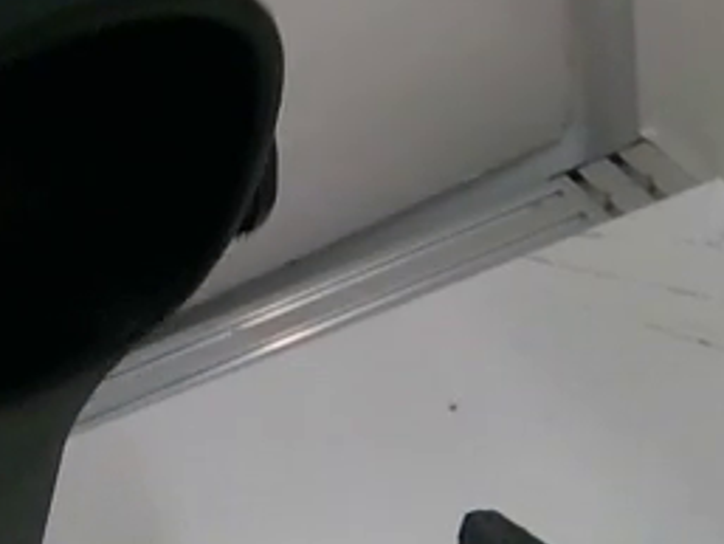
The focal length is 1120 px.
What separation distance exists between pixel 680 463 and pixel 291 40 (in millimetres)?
356

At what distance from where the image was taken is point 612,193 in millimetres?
738

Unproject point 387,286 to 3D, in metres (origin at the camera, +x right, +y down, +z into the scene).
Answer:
(0.015, 0.010, 0.711)

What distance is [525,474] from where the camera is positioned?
553 millimetres

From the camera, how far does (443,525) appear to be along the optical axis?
0.537 meters

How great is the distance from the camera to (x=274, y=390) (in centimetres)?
63.6

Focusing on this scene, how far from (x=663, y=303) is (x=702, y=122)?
132 millimetres

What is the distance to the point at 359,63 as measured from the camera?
29.60 inches

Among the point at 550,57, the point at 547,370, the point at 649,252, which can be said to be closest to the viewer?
the point at 547,370

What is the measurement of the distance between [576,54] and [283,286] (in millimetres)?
261

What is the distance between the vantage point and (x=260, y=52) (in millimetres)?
100

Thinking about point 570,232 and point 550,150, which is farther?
point 550,150

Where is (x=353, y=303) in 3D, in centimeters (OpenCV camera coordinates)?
(-0.6, 2.0, 70.6)

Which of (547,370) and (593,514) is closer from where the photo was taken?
(593,514)

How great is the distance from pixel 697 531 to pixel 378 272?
0.929 ft

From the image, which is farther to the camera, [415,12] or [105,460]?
[415,12]

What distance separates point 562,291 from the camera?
65.2 centimetres

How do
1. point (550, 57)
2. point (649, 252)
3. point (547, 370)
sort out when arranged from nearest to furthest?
point (547, 370) < point (649, 252) < point (550, 57)

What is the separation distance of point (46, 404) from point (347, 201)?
70.5cm

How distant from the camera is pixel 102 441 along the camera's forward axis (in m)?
0.629

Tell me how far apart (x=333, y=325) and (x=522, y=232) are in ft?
0.457

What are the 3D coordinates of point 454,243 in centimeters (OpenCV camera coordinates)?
(5.8, -1.7, 73.1)

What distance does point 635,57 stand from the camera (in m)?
0.750
